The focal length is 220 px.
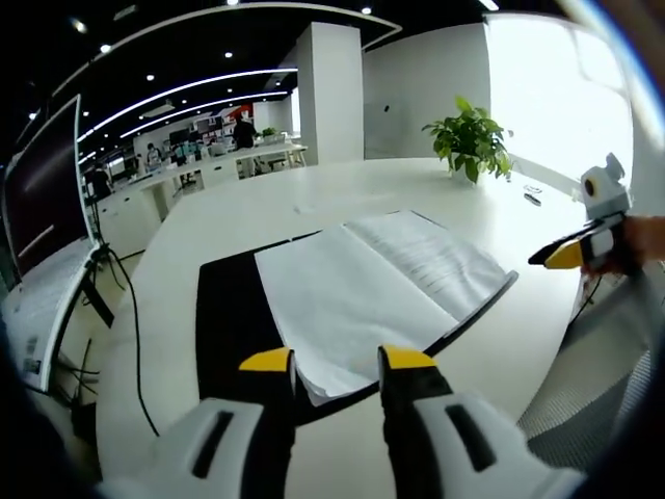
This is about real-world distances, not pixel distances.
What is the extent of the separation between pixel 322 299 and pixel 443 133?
87.6 cm

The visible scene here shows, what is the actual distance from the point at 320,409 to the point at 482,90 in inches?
114.03

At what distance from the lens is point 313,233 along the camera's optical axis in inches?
17.47

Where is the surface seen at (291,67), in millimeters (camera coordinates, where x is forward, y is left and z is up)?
(3727, 1024, 4268)

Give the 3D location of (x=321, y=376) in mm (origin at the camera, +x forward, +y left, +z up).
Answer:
(188, 13, -124)

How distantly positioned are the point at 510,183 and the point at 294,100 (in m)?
6.37

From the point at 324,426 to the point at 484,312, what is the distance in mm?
242

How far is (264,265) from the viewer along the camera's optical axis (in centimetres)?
35.4

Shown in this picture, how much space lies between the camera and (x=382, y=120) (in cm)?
305.5

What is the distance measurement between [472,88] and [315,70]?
193.4 cm

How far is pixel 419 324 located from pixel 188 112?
24.293 feet

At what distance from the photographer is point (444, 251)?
13.72 inches

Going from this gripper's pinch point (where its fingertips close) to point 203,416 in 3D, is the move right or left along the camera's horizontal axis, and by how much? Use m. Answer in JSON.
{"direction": "left", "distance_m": 0.044}

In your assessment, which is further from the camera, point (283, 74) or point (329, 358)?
point (283, 74)

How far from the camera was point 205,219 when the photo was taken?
55.8cm

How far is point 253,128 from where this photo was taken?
3.81 metres

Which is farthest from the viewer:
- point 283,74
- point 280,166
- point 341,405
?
point 283,74

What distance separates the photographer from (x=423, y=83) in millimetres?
2181

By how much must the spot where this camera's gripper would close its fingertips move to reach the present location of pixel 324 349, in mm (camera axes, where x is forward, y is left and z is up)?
(100, 15, -48)

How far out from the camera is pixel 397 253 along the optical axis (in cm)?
34.8

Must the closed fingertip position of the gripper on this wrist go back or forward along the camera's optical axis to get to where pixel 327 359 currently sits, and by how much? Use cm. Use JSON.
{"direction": "forward", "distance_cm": 9.0}

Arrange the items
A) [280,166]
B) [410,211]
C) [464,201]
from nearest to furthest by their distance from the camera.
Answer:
[410,211] < [464,201] < [280,166]

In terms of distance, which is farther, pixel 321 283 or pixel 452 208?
pixel 452 208

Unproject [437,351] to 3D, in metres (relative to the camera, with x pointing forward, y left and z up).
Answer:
(0.203, -0.113, -0.112)

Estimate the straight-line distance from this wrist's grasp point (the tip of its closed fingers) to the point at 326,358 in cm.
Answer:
10.6

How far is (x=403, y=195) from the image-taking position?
625mm

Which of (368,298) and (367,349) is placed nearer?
(367,349)
